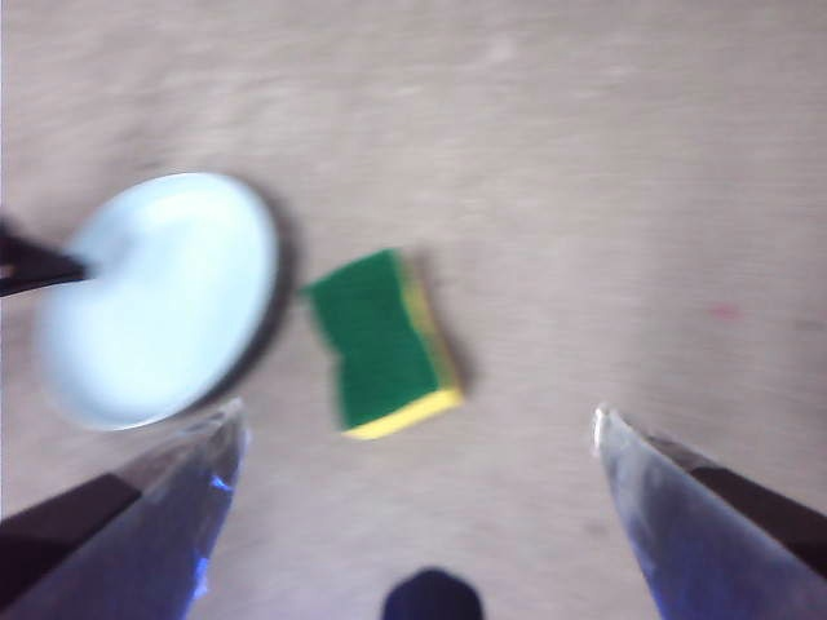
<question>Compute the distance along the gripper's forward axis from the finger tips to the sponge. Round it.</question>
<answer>around 17 centimeters</answer>
